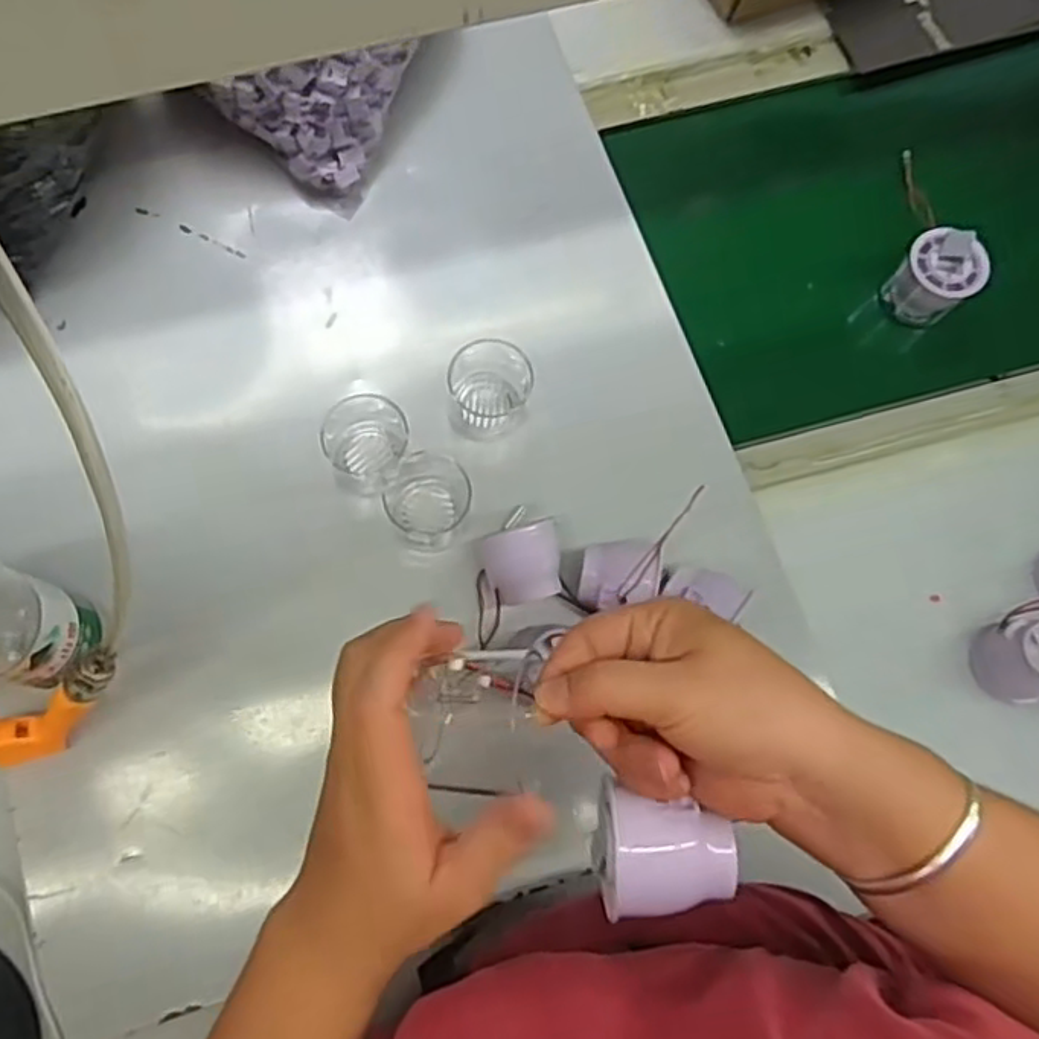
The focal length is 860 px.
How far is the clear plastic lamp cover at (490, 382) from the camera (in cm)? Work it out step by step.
Opposite edges: (489, 337), (489, 437)
Physical span ~ 7.3 cm
Span in the image = 437 - 337 = 100 px
Distance = focal length * physical span / span in the image = 860 * 7.3 / 100 = 62.8 cm
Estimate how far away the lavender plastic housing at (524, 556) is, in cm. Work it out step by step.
Opposite edges: (480, 567), (560, 546)
Physical span ~ 5.6 cm
Span in the image = sqrt((560 - 480)**2 + (567 - 546)**2) = 83 px
Distance = focal length * physical span / span in the image = 860 * 5.6 / 83 = 58.0 cm
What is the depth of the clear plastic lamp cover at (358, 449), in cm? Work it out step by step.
Opposite edges: (367, 392), (367, 495)
Physical span ~ 7.4 cm
Span in the image = 495 - 392 = 103 px
Distance = focal length * physical span / span in the image = 860 * 7.4 / 103 = 61.8 cm
